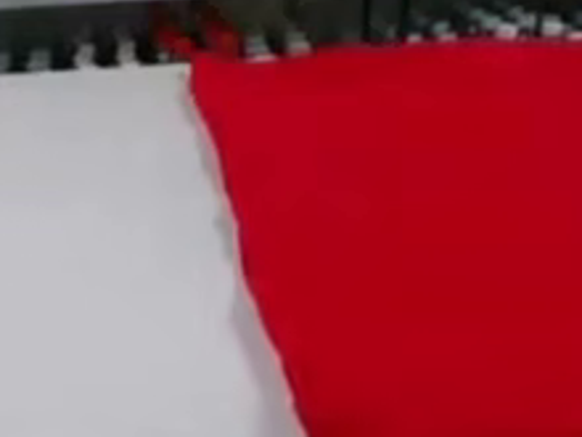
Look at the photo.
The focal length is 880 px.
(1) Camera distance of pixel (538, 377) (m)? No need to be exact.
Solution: Approx. 0.28 m
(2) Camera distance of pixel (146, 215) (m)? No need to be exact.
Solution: Approx. 0.40 m
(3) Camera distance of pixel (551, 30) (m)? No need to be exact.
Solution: Approx. 1.54 m
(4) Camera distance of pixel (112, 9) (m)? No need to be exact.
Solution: Approx. 1.60 m
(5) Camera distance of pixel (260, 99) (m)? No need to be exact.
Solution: Approx. 0.54 m
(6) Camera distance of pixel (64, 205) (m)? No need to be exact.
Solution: Approx. 0.41 m
